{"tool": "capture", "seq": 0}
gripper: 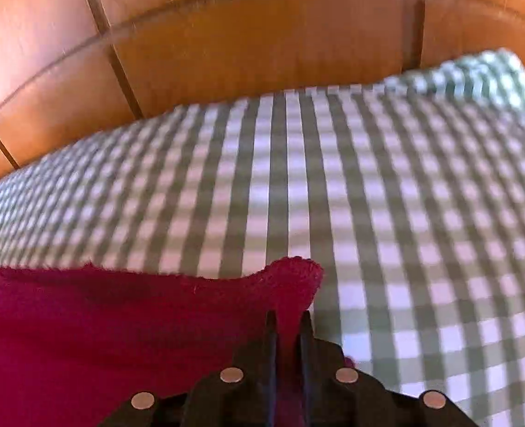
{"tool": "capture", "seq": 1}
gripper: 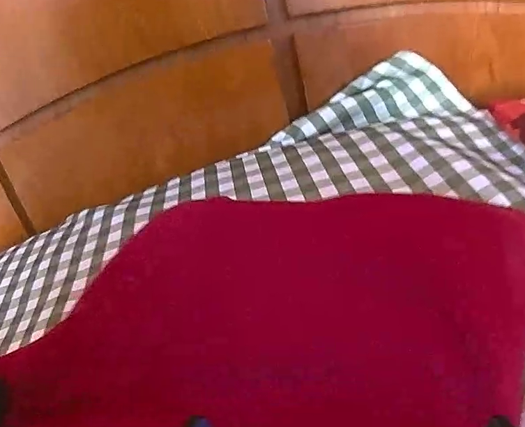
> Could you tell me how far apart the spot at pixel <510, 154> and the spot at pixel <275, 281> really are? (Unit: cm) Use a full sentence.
The distance from the spot at pixel <510, 154> to the spot at pixel <275, 281> is 29.2 centimeters.
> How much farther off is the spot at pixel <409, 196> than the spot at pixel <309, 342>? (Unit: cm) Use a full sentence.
Along the optical axis, the spot at pixel <409, 196> is offset behind the spot at pixel <309, 342> by 7.8 centimeters.
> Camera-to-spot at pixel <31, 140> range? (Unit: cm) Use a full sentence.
The distance from the camera to the spot at pixel <31, 140> is 49.4 centimeters.
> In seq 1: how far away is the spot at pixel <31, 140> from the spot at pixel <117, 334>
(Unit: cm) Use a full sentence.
Between the spot at pixel <117, 334> and the spot at pixel <31, 140>, the distance is 42.3 centimeters.
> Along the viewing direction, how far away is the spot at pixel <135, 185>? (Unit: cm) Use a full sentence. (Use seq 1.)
The photo places the spot at pixel <135, 185> at a depth of 54.1 centimeters.
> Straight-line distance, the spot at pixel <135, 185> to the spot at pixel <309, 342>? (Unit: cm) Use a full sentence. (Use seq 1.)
distance from the spot at pixel <135, 185> to the spot at pixel <309, 342> is roughly 43.7 centimeters
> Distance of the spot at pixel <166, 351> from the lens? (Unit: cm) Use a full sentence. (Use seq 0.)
The distance between the camera and the spot at pixel <166, 351> comes out to 11.6 centimeters.
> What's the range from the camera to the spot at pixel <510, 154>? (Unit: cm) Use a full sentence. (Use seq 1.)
The spot at pixel <510, 154> lies at roughly 35.5 centimeters from the camera.
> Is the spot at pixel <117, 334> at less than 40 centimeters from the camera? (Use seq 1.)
yes
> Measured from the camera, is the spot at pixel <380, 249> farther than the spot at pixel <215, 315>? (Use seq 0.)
yes
